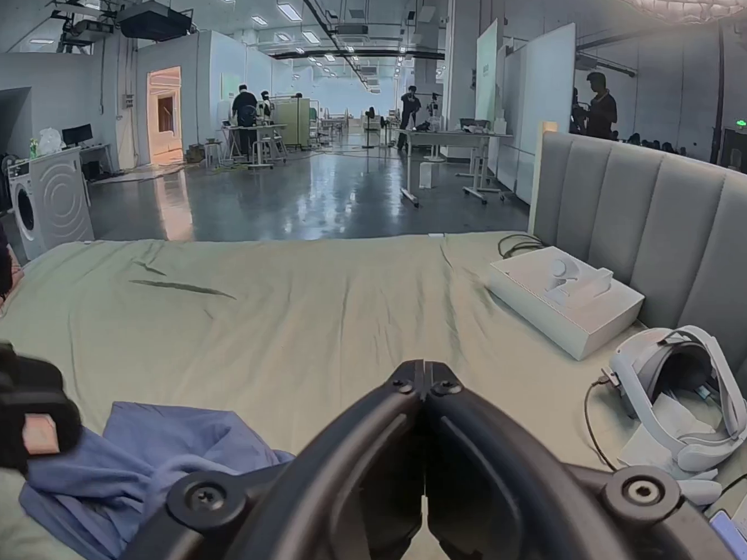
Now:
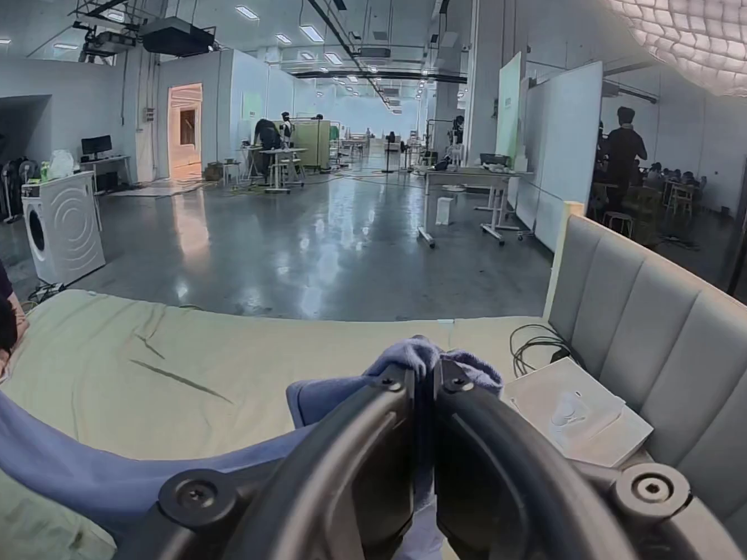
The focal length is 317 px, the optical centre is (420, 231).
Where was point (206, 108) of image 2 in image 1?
[185, 92]
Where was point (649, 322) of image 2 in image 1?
[623, 198]
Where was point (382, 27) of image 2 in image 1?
[359, 5]
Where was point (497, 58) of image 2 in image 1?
[474, 30]
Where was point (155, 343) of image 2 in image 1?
[154, 267]
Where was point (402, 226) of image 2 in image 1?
[385, 191]
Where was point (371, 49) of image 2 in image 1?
[349, 27]
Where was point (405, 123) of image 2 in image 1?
[384, 103]
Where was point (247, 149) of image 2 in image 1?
[228, 129]
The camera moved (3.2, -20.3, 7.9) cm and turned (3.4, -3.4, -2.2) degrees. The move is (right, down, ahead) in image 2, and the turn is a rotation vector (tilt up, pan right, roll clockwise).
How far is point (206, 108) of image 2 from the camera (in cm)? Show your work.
Same point in image 1: (185, 92)
Lens distortion: too large to triangulate
Depth ≈ 564.8 cm
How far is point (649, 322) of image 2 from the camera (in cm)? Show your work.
Same point in image 1: (623, 198)
Lens distortion: too large to triangulate
Depth ≈ 51.6 cm
